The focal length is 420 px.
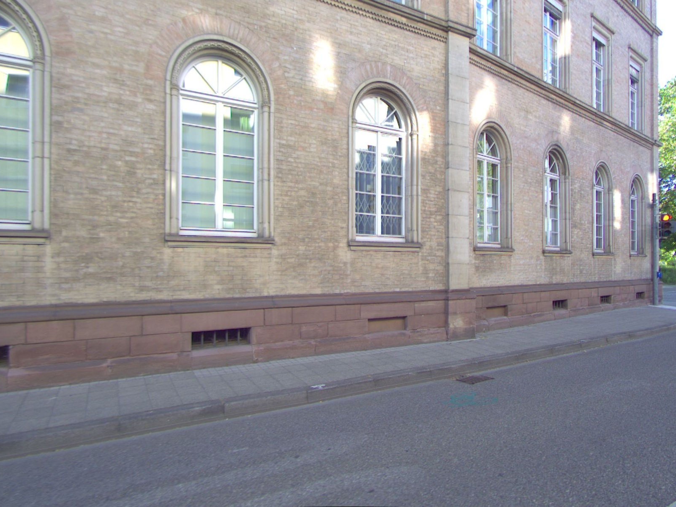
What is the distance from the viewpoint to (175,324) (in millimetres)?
5805

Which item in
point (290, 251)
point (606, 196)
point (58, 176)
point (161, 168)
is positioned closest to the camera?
point (58, 176)

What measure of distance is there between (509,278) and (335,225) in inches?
203

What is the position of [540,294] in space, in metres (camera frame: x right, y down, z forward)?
(5.27, 1.02, 10.63)

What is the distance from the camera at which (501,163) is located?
9.93 metres

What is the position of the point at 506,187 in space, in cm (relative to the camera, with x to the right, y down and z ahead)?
(405, -153, 986)

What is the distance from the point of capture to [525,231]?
10.3 m

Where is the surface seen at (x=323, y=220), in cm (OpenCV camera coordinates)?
(-25, -52, 693)

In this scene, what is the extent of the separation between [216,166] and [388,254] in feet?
10.7

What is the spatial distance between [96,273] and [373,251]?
421 centimetres

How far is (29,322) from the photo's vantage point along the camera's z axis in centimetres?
504

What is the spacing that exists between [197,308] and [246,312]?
71cm

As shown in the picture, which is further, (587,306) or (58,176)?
(587,306)

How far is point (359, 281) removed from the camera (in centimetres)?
725

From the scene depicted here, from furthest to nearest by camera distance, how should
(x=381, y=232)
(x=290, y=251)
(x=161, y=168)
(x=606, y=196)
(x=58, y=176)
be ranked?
1. (x=606, y=196)
2. (x=381, y=232)
3. (x=290, y=251)
4. (x=161, y=168)
5. (x=58, y=176)

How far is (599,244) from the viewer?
1350 centimetres

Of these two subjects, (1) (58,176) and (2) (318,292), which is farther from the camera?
(2) (318,292)

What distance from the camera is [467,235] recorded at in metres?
8.95

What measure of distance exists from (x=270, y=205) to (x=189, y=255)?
1398mm

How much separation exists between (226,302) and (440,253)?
4.19 metres

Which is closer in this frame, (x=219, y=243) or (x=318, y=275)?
(x=219, y=243)

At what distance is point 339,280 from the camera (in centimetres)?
707

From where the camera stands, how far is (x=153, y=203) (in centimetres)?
577
